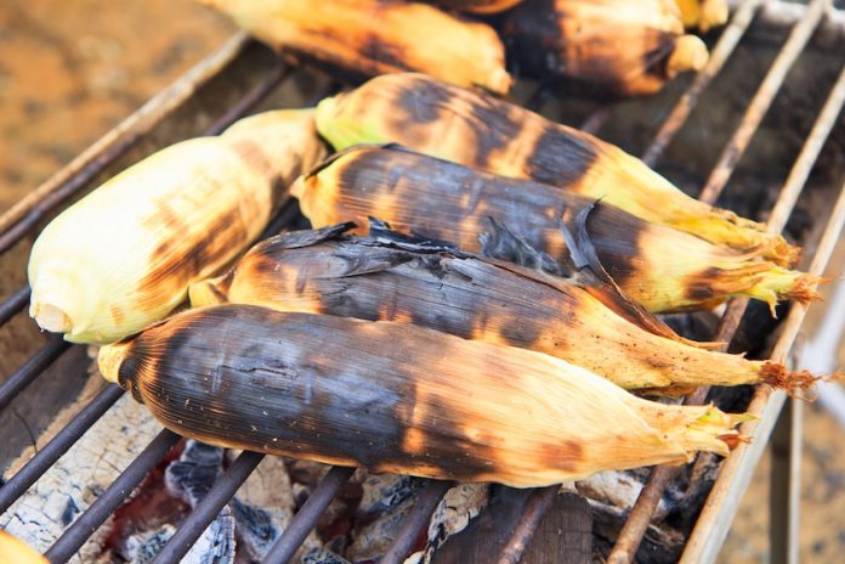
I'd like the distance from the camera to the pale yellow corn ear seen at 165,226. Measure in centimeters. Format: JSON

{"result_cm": 54.9}

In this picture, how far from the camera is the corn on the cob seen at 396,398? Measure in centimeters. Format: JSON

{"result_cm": 46.6}

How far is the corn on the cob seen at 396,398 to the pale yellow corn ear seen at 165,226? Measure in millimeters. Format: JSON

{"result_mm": 144}

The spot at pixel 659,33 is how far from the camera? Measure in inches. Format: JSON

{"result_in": 25.3}

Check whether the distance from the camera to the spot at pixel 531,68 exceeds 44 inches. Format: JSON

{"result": false}

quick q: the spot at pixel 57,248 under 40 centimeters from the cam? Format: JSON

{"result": false}

